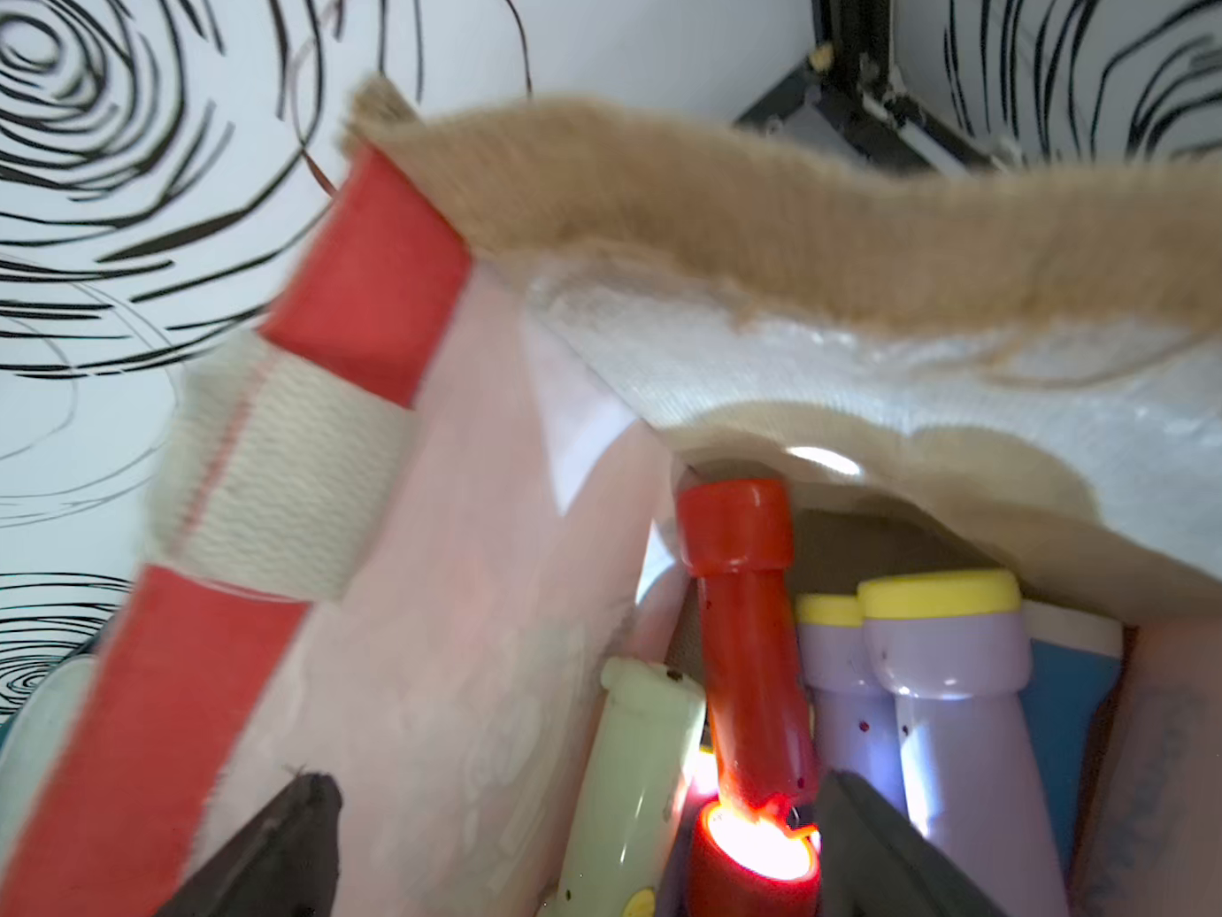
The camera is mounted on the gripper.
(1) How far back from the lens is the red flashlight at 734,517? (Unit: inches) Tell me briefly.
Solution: The red flashlight at 734,517 appears at a camera distance of 9 in.
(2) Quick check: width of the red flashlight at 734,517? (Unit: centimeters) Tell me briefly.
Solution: Edge to edge, the red flashlight at 734,517 spans 3 cm.
